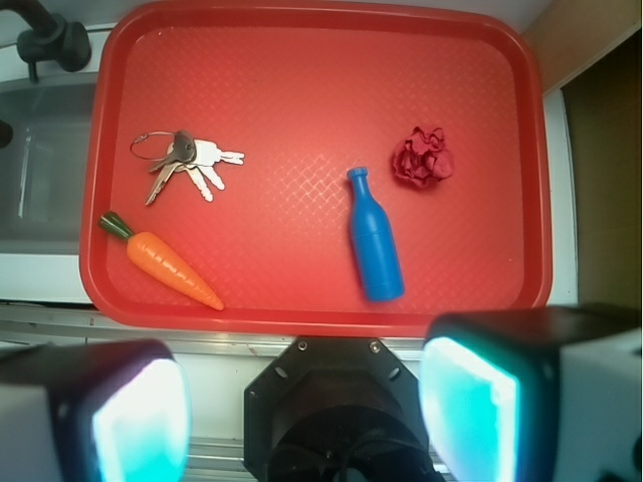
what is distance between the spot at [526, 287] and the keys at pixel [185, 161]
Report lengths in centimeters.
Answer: 32.1 cm
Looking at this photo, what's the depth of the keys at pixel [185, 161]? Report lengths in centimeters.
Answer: 28.2 cm
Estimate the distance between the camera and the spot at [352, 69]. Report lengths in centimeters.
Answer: 30.3 cm
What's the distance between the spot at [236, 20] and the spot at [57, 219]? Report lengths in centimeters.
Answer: 25.5 cm
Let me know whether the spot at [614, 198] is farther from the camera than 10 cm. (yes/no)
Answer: yes
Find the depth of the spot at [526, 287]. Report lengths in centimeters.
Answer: 28.6 cm
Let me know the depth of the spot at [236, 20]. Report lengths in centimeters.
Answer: 30.2 cm
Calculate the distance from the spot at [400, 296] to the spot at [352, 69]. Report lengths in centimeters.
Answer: 21.2 cm
